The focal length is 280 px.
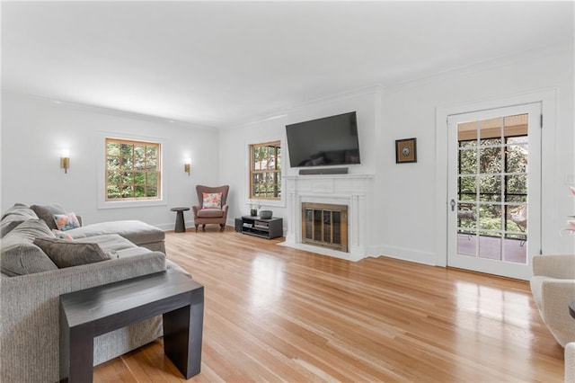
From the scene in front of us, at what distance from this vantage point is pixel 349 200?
426 cm

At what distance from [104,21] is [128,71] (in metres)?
1.13

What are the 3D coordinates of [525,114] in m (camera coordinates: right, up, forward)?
(2.60, 0.84, 3.05)

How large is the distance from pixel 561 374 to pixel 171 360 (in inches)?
90.2

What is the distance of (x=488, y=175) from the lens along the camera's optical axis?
329 cm

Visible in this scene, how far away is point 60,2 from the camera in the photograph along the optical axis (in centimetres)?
214

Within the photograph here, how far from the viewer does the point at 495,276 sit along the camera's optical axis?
3197mm

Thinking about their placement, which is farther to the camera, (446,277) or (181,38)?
(446,277)

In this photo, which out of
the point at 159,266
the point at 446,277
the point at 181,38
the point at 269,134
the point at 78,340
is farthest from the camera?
the point at 269,134

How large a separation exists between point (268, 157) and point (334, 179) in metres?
2.15

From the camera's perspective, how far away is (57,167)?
190 inches

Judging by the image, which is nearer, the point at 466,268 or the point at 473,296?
the point at 473,296

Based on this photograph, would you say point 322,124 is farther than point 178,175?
No

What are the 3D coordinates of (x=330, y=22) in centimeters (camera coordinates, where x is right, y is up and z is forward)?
(37, 146, 243)

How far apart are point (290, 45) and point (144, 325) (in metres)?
2.73

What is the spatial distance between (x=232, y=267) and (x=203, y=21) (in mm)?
2696

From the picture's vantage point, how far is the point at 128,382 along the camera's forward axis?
60.7 inches

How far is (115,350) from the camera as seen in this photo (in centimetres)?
170

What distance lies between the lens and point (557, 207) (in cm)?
287

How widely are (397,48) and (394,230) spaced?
2370 millimetres

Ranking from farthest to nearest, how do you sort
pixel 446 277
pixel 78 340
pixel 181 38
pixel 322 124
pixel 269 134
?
pixel 269 134 → pixel 322 124 → pixel 446 277 → pixel 181 38 → pixel 78 340

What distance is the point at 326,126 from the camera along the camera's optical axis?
4.45 meters

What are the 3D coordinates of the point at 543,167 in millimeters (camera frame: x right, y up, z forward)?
(2689, 250, 2936)
